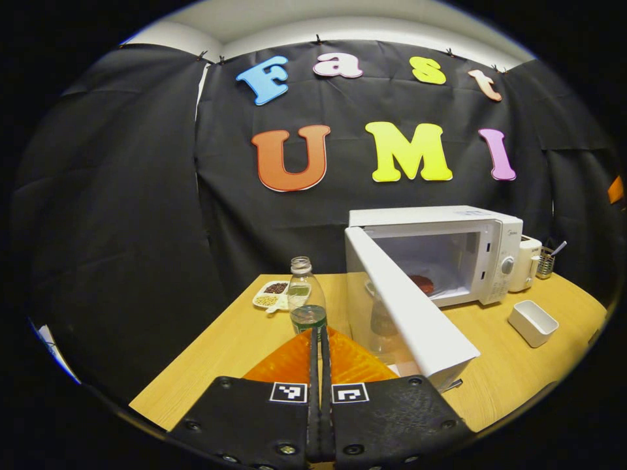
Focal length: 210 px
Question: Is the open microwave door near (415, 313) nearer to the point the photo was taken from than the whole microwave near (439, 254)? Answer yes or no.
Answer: yes

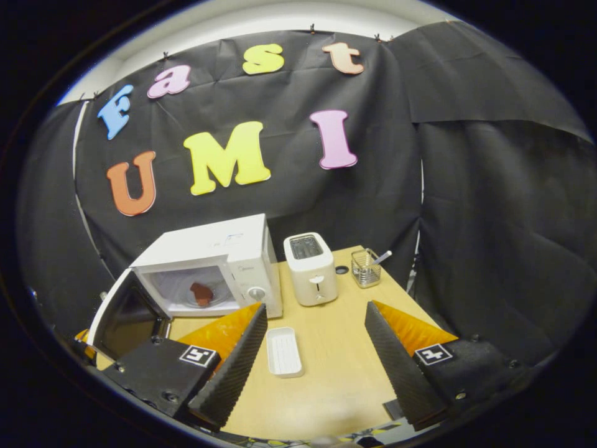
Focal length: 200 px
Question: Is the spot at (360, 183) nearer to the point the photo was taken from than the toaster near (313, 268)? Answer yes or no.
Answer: no

